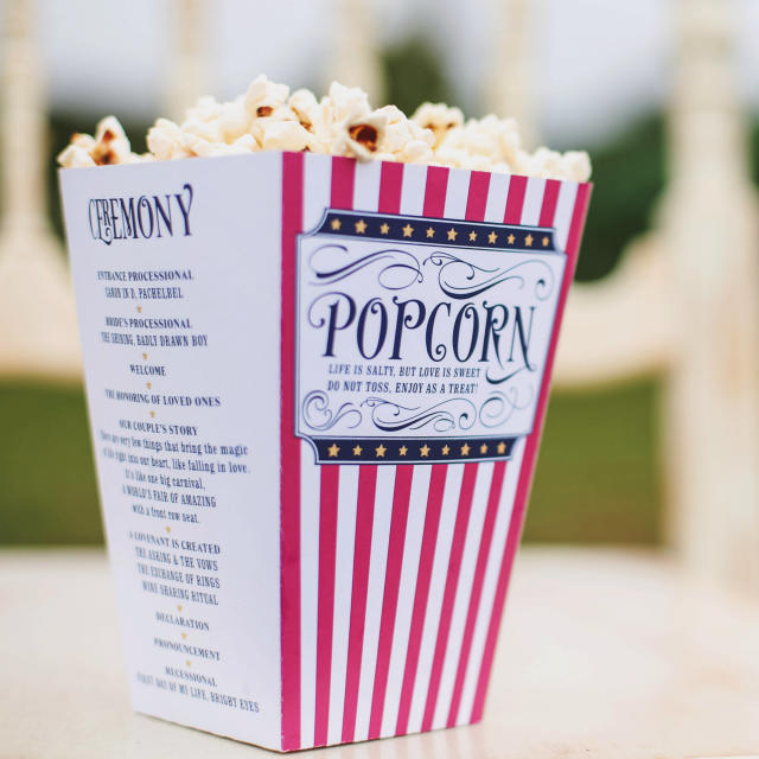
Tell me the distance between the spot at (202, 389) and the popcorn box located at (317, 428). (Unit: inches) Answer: Going straight from the spot at (202, 389) to the popcorn box located at (317, 428) covers 1.5 inches.
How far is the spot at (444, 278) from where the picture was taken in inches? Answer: The depth of the spot at (444, 278) is 20.2 inches.
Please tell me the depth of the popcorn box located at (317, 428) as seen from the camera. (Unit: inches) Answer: The popcorn box located at (317, 428) sits 19.6 inches from the camera.
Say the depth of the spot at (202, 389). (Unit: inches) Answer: Relative to the camera, the spot at (202, 389) sits at a depth of 20.0 inches.
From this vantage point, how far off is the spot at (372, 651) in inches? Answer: The range from the camera to the spot at (372, 651) is 21.0 inches.
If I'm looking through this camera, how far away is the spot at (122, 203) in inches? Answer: The distance between the lens and the spot at (122, 203) is 20.5 inches.
